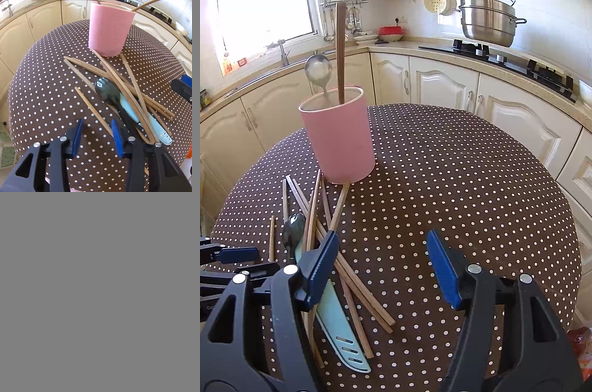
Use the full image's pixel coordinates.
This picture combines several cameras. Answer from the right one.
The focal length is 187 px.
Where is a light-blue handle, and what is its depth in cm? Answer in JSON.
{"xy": [336, 325], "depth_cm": 12.4}
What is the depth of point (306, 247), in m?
0.167
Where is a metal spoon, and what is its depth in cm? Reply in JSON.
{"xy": [318, 70], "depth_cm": 20.1}
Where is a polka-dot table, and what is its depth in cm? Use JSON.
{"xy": [457, 180], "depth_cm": 23.3}
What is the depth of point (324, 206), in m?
0.221
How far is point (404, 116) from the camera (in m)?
0.362
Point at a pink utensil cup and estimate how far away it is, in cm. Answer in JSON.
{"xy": [339, 139], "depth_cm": 20.0}
